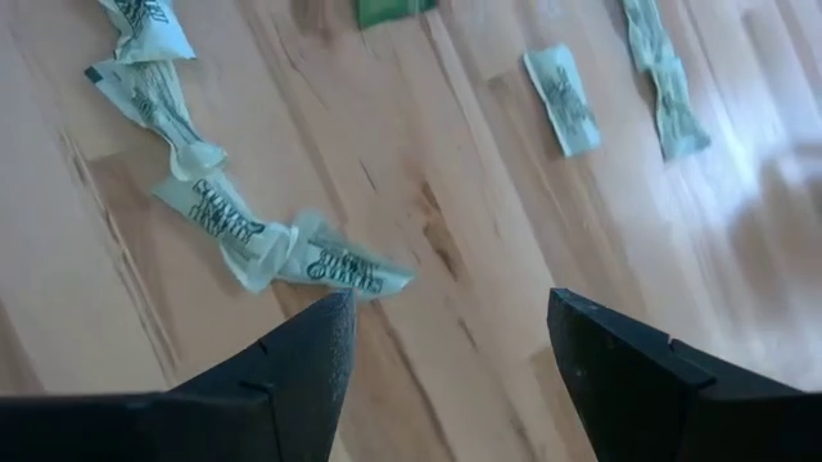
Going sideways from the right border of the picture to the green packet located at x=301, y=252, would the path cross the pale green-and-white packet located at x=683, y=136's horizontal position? yes
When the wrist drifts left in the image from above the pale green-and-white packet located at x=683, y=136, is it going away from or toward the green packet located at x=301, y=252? toward
